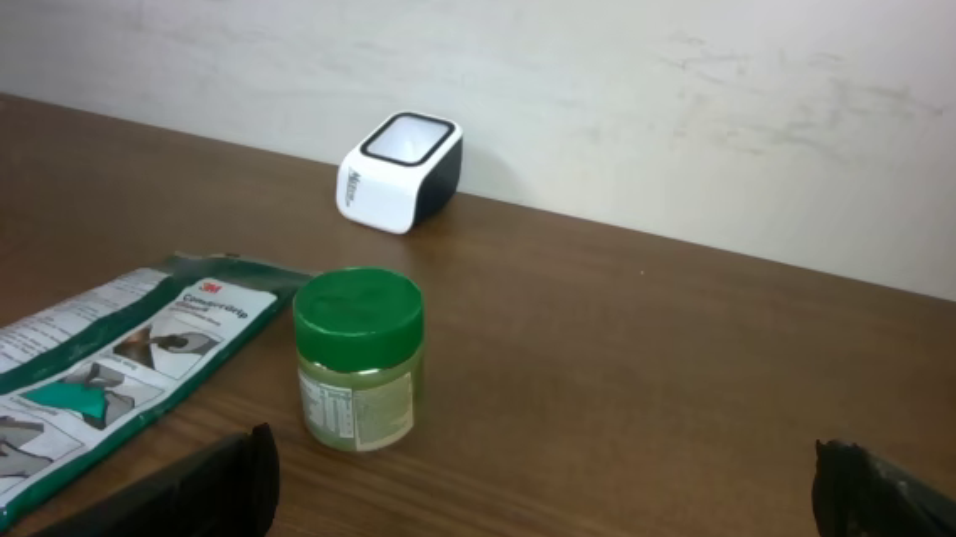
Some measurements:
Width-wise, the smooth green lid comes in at 6.1 cm.
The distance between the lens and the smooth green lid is 28.3 cm.
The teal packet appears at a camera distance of 31.4 cm.
